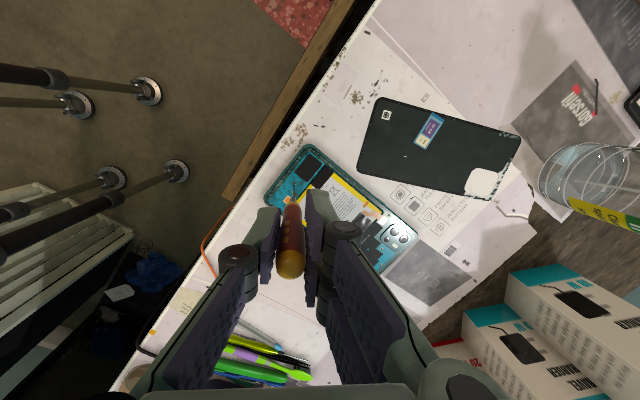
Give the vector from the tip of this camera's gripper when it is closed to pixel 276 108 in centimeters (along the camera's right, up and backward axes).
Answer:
(-3.0, 11.5, -11.1)

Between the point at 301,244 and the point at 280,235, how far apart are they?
0.049ft

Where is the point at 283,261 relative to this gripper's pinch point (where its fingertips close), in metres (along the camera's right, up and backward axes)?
(-0.001, -0.009, 0.022)

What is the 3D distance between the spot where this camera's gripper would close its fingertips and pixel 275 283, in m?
0.17

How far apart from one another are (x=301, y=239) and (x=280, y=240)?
0.01 meters

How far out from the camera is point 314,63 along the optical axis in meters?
0.23

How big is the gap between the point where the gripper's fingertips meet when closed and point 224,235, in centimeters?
14.7

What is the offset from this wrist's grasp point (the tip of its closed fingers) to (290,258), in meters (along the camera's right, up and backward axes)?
(0.002, -0.008, 0.022)

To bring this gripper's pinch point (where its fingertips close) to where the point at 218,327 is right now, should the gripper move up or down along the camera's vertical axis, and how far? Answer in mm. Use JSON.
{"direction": "down", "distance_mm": 17}

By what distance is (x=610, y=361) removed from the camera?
206 millimetres

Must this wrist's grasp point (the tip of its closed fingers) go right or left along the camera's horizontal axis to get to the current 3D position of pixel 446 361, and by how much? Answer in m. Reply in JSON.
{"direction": "right", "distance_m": 0.039}

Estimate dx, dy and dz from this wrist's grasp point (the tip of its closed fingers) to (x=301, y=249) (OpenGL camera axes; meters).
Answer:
(0.007, -0.005, 0.014)

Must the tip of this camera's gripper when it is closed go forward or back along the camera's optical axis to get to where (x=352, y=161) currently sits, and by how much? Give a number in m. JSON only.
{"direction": "forward", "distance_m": 0.103}

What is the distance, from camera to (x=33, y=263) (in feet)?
2.32

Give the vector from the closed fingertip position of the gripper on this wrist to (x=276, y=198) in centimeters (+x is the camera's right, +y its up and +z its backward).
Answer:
(-2.7, 2.1, -10.1)

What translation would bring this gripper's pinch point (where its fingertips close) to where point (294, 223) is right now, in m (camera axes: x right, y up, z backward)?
(0.001, 0.006, -0.006)

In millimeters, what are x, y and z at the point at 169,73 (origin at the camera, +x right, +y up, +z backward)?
(-545, 458, -833)

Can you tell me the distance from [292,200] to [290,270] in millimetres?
80

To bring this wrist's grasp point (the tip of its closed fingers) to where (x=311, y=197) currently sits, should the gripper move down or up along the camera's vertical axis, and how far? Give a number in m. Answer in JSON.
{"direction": "up", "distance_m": 0.021}

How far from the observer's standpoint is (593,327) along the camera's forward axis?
0.22 metres
